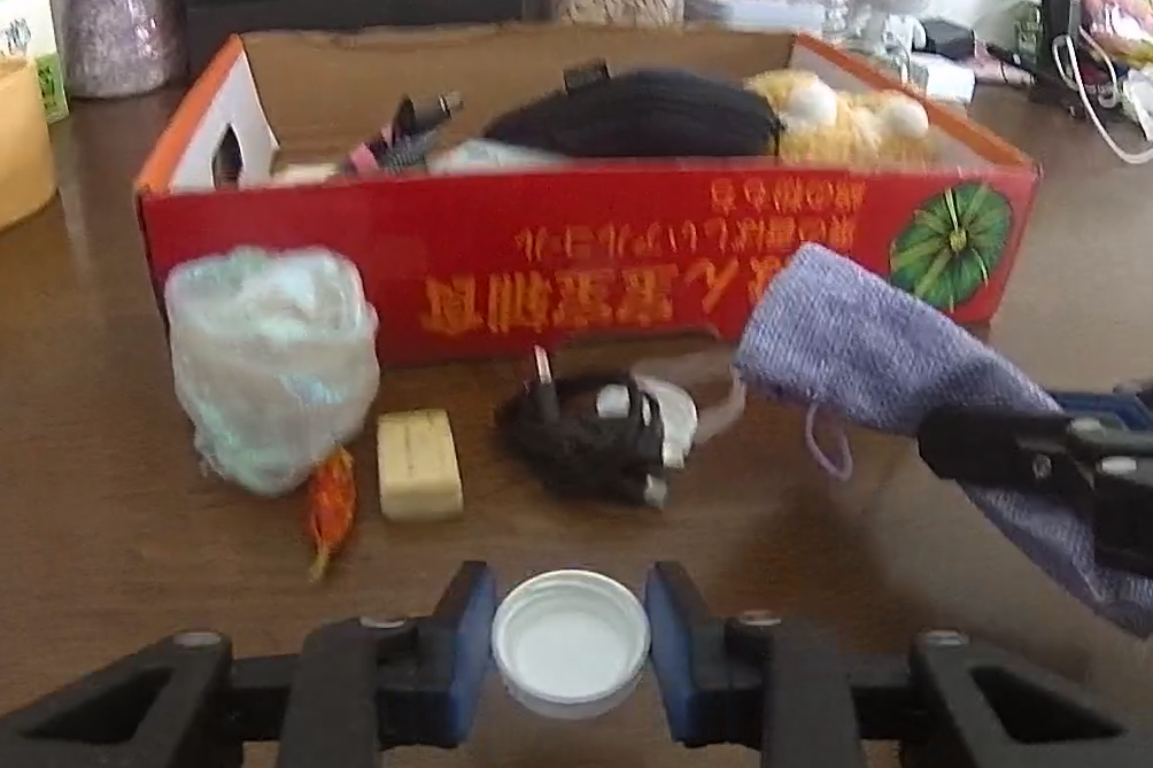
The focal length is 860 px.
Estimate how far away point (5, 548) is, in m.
0.204
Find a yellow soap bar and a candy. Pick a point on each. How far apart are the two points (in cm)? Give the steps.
Yellow soap bar: pixel (419, 465), depth ≈ 23.0 cm
Candy: pixel (333, 509), depth ≈ 21.5 cm
Offset in the image plane ≈ 2.3 cm
Depth offset = 23.0 − 21.5 = 1.5 cm
Straight-line distance = √(offset in the image plane² + depth offset²) = √(2.3² + 1.5²) = 2.7 cm
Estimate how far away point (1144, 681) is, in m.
0.185
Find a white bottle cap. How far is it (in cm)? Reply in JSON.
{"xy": [571, 658], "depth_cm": 12.8}
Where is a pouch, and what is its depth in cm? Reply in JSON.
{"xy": [879, 354], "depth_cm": 20.3}
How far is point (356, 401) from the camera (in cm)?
22.8
